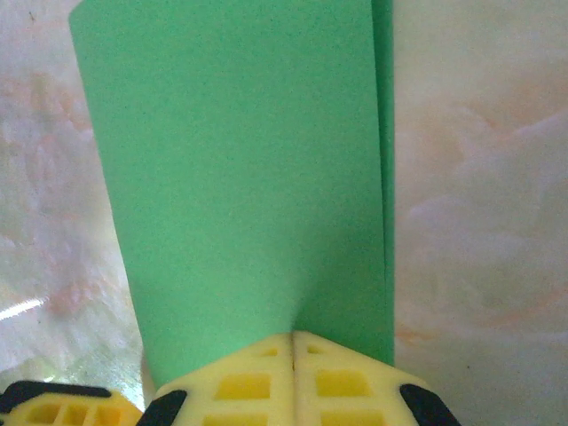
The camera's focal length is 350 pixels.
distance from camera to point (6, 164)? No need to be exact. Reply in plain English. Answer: Point (6, 164) has a depth from the camera of 19 centimetres.
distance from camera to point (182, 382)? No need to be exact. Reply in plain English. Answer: Point (182, 382) has a depth from the camera of 7 centimetres.
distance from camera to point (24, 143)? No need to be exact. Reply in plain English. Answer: Point (24, 143) has a depth from the camera of 17 centimetres.
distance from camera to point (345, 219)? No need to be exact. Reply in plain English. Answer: Point (345, 219) has a depth from the camera of 8 centimetres.
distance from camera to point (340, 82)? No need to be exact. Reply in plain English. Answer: Point (340, 82) has a depth from the camera of 7 centimetres.
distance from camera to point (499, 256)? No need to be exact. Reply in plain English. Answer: Point (499, 256) has a depth from the camera of 6 centimetres.
